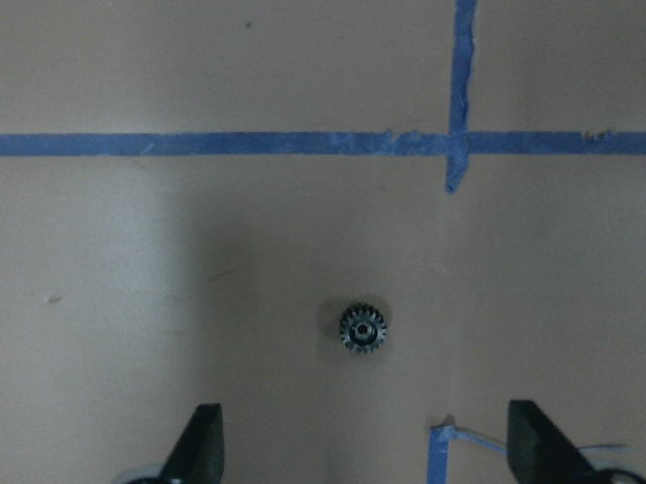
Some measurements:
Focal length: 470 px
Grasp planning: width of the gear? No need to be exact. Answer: Roughly 2 cm
